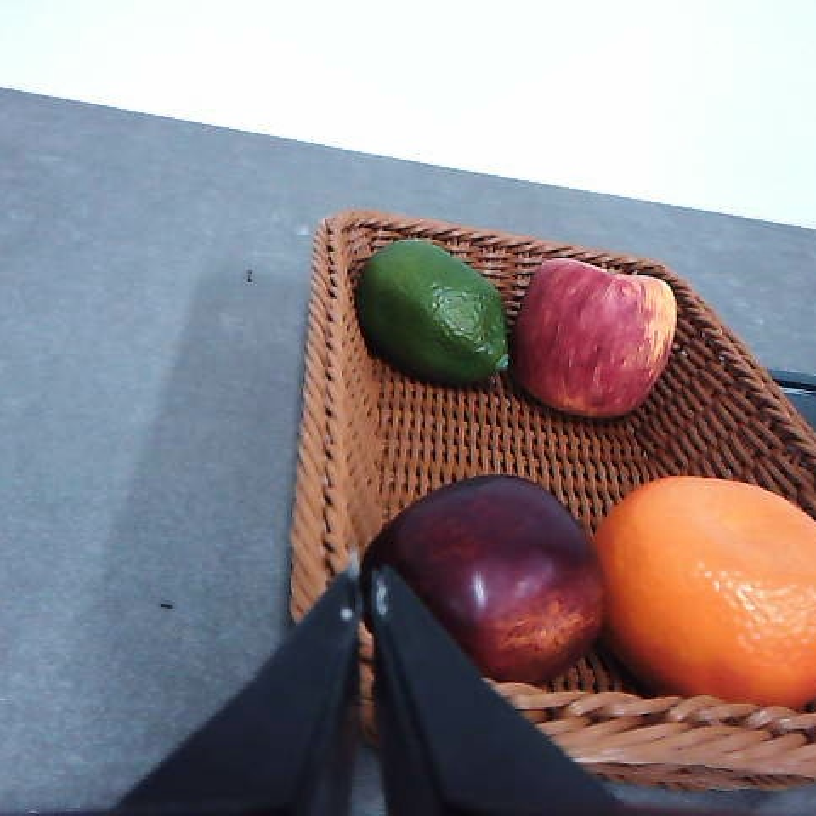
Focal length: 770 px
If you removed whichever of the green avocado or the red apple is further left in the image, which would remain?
the red apple
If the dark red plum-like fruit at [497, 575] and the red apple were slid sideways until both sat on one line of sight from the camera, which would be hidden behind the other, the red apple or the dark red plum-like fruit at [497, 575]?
the red apple
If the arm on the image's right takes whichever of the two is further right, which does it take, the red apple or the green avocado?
the red apple
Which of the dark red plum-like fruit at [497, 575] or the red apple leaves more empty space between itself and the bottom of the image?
the red apple
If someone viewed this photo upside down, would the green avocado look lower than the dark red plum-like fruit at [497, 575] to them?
yes
